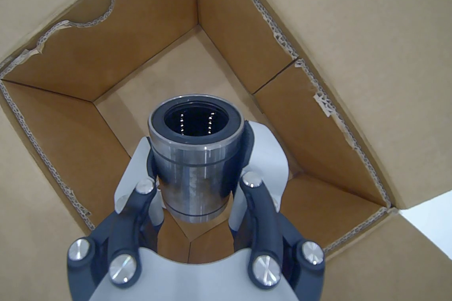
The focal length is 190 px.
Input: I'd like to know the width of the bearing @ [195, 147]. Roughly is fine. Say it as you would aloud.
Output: four centimetres
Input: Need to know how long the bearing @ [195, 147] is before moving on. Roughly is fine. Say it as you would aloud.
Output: eight centimetres
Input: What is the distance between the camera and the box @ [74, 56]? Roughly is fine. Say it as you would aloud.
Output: twenty centimetres
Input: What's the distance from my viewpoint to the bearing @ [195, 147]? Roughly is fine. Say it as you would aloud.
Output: nine centimetres
